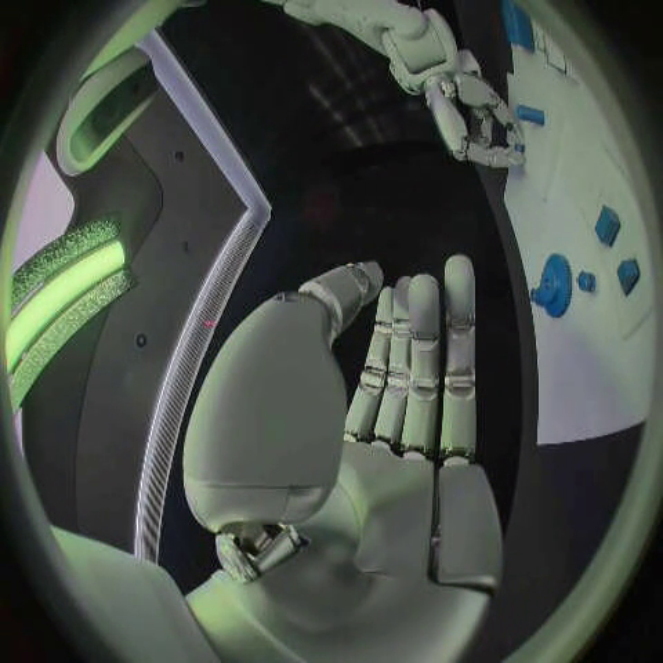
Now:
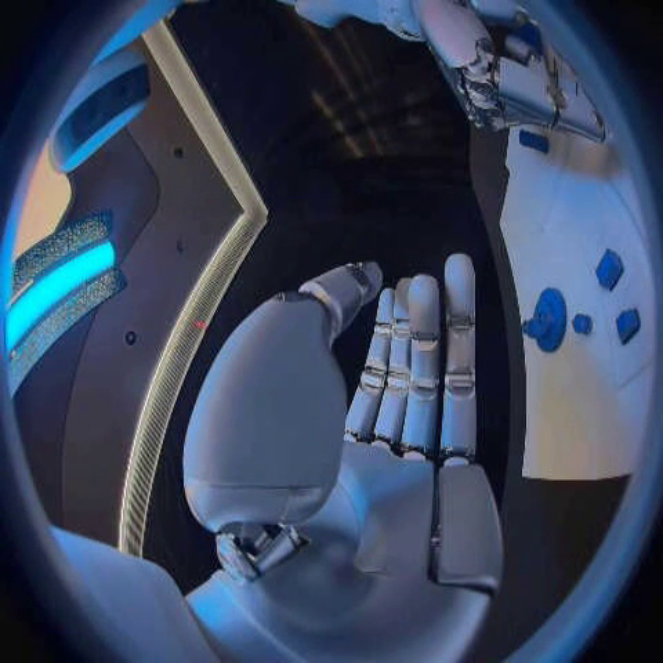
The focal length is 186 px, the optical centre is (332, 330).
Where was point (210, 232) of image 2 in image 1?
[215, 232]
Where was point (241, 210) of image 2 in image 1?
[244, 208]
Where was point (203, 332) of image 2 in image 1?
[213, 330]
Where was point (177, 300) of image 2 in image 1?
[185, 301]
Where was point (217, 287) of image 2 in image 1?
[224, 286]
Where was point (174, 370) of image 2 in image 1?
[185, 370]
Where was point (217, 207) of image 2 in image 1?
[221, 206]
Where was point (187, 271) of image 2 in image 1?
[194, 271]
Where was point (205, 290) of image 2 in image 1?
[212, 289]
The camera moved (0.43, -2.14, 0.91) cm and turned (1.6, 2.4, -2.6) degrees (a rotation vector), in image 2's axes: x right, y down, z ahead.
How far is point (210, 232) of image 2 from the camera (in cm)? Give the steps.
Match in image 1: (215, 232)
Lens distortion: too large to triangulate
Estimated depth ~ 128.5 cm
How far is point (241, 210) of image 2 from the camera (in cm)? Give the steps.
Match in image 1: (244, 208)
Lens distortion: too large to triangulate
Estimated depth ~ 149.1 cm
